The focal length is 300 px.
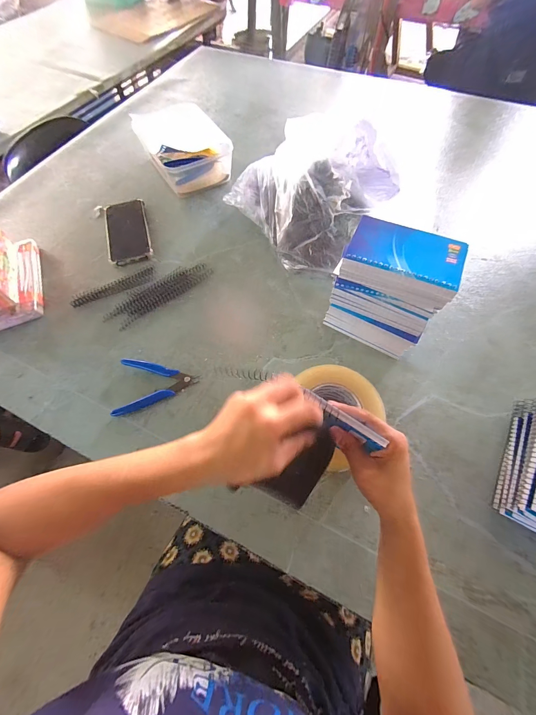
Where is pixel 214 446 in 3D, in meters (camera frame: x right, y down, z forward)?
(-0.046, 0.076, 0.256)

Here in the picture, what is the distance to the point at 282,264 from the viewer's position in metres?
0.560

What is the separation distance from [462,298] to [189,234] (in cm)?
53.2

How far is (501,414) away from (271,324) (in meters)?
0.363

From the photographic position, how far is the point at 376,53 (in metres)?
1.476

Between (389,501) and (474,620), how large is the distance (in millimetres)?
186

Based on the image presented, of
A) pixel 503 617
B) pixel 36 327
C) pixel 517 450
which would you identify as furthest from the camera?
pixel 36 327

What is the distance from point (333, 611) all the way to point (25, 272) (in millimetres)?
786

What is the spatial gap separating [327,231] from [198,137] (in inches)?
16.09

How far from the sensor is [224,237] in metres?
0.607

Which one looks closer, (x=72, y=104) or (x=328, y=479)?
(x=328, y=479)

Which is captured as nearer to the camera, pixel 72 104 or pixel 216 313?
pixel 216 313

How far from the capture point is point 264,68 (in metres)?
1.016

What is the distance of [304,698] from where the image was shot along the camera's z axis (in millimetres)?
339

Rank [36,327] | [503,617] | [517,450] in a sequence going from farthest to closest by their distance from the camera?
1. [36,327]
2. [517,450]
3. [503,617]

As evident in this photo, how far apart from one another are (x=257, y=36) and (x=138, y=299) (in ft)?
7.828

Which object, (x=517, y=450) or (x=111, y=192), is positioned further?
(x=111, y=192)

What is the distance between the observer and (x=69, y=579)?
3.497ft

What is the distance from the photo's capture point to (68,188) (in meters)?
0.707

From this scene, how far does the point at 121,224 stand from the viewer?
0.616m

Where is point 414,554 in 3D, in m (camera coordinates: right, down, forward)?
(0.140, 0.188, 0.285)

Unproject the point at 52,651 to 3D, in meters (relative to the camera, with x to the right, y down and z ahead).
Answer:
(-0.698, 0.951, 0.966)

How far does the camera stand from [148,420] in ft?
1.424
